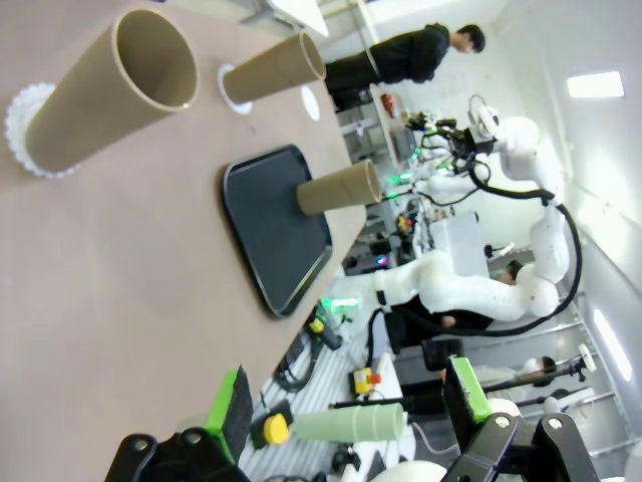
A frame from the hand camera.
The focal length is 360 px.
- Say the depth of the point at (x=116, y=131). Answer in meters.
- 0.225 meters, roughly.
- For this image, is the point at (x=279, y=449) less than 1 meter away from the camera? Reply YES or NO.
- YES
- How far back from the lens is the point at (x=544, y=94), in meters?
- 3.526 meters or so.
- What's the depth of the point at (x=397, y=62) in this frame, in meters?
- The depth is 2.419 meters.
